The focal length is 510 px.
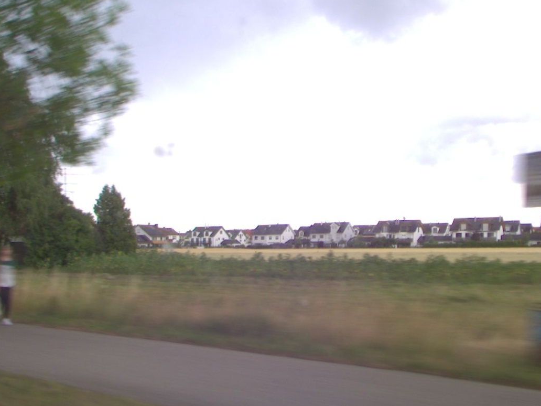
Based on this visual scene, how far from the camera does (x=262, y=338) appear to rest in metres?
8.51

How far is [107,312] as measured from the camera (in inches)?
444

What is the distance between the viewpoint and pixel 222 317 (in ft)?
31.1

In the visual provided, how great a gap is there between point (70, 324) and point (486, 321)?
334 inches

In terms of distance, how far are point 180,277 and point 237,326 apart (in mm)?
19657

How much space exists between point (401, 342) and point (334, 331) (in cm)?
114

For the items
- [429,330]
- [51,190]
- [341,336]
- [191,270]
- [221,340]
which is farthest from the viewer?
[51,190]

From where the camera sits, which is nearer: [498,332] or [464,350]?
[464,350]

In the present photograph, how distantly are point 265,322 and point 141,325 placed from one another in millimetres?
3003

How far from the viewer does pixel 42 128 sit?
9.63 m

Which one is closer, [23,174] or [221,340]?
[221,340]

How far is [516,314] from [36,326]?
1012 cm

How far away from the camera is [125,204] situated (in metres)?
50.7

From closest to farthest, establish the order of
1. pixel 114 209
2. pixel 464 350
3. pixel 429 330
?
pixel 464 350, pixel 429 330, pixel 114 209

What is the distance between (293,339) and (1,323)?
24.0 feet

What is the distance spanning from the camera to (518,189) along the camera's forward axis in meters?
6.83

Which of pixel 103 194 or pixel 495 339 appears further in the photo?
pixel 103 194

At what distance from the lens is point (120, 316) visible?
1076cm

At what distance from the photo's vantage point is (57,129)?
9597mm

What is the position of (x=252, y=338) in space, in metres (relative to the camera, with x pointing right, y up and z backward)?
(-0.29, -2.20, -8.50)

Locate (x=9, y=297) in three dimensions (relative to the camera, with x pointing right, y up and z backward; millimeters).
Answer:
(-5916, -2073, -11759)

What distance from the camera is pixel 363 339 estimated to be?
25.6 ft

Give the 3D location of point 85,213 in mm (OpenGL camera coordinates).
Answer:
(-15776, -925, -44642)
